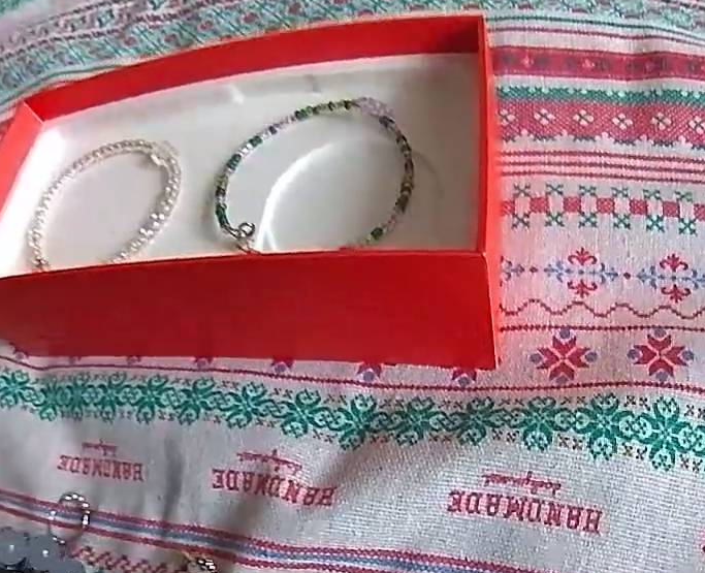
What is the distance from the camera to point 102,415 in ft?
0.668

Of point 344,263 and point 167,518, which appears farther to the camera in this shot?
point 167,518

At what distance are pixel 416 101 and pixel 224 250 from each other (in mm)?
75

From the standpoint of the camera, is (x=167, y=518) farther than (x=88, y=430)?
No

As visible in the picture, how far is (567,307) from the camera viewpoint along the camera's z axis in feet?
0.611

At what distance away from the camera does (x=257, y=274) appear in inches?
6.20

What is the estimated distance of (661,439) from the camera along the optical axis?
14.9 centimetres

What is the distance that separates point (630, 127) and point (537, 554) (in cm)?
15.6

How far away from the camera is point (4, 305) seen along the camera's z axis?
192 millimetres

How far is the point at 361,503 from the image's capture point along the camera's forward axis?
160 mm

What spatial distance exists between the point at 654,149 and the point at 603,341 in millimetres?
84

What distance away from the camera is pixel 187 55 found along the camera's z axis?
211mm

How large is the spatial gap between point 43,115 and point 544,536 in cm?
24.1

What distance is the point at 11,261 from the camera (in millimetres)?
211

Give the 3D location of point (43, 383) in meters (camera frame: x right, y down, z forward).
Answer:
(-0.120, 0.034, 0.225)

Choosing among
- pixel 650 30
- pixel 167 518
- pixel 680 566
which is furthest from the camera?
pixel 650 30

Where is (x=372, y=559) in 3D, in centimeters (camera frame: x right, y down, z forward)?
(0.6, 7.3, 16.0)

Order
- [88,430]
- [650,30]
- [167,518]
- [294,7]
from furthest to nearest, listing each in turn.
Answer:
1. [294,7]
2. [650,30]
3. [88,430]
4. [167,518]

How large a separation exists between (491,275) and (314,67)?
0.333ft

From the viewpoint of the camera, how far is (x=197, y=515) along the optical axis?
0.579 feet

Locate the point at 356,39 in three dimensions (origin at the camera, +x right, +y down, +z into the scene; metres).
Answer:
(0.004, -0.082, 0.199)

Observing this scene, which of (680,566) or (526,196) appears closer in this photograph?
(680,566)
